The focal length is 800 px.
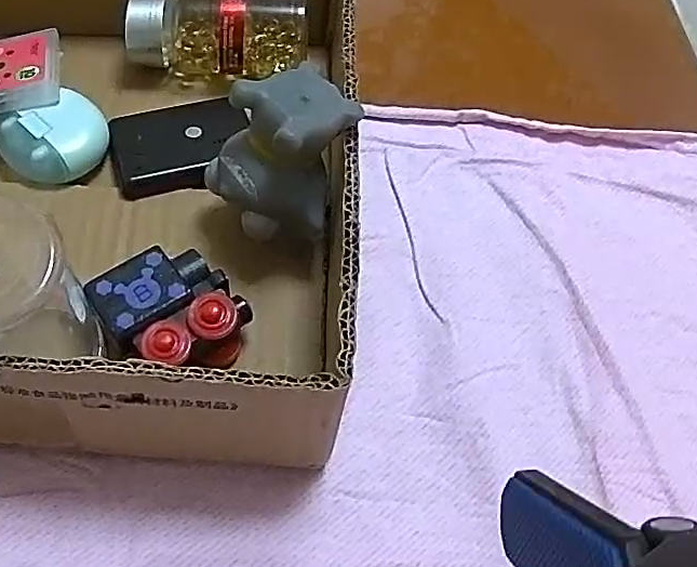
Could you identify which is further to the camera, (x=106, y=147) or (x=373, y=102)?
(x=373, y=102)

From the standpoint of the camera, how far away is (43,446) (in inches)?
11.55

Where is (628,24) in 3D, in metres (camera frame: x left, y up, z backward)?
(-0.197, 0.176, -0.513)

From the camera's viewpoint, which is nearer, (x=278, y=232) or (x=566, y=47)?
(x=278, y=232)

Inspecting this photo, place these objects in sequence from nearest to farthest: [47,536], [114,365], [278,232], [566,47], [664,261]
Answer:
[114,365]
[47,536]
[278,232]
[664,261]
[566,47]

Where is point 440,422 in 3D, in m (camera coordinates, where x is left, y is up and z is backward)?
(-0.039, -0.058, -0.334)

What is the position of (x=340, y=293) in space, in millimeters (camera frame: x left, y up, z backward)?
(3, -3, -274)

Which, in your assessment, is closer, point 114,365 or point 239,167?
point 114,365

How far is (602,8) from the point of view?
0.520 metres

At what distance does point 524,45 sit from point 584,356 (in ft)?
0.717

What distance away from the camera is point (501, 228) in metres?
0.393

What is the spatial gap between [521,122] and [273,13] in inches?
5.77

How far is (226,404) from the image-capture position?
0.849 ft

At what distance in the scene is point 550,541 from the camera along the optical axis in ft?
0.389

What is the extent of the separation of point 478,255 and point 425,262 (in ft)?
0.088

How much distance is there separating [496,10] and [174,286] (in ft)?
1.027

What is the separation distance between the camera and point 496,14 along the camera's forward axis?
49.6 centimetres

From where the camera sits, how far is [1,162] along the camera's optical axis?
1.170 feet

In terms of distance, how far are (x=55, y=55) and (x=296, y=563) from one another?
264 mm

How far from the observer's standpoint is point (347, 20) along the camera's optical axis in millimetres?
359

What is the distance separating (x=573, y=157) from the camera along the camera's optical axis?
1.399 feet

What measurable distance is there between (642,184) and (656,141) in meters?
0.039

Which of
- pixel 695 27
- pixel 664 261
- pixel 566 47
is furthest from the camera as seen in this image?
pixel 695 27
